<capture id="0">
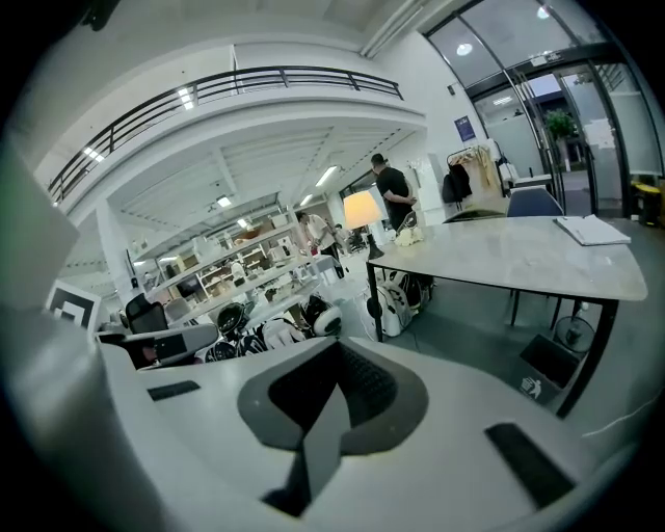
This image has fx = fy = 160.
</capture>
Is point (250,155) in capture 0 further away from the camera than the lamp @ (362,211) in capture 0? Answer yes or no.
yes
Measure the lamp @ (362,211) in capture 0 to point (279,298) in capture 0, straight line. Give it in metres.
1.57
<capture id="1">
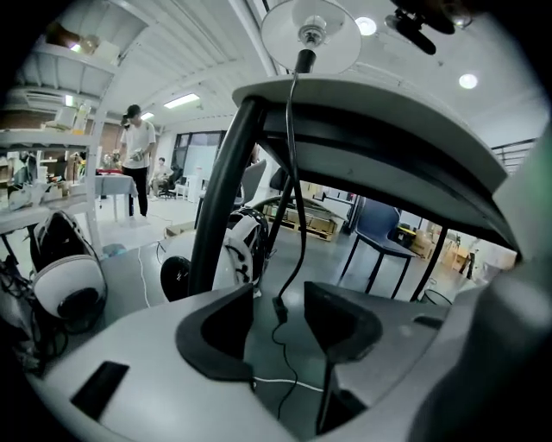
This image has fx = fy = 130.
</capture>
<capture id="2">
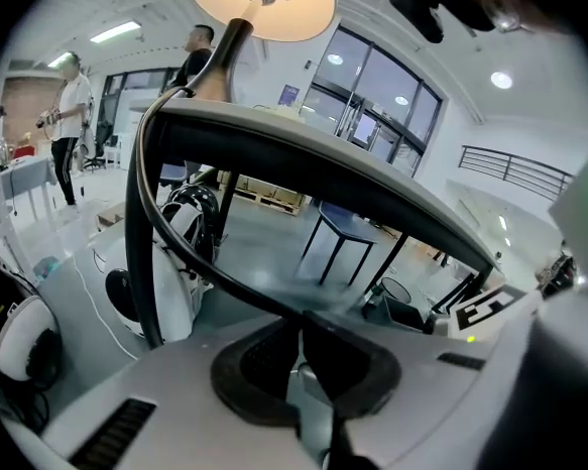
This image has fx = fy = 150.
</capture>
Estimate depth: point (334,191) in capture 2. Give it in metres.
0.17
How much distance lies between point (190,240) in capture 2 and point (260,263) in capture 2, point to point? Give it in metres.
0.59
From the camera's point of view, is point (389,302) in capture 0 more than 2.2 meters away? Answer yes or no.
no
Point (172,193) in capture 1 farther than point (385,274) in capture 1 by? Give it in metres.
2.33
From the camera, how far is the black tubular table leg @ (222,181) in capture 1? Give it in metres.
0.17
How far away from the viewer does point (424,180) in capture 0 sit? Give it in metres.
2.90
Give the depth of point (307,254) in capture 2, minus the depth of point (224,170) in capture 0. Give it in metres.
-0.54
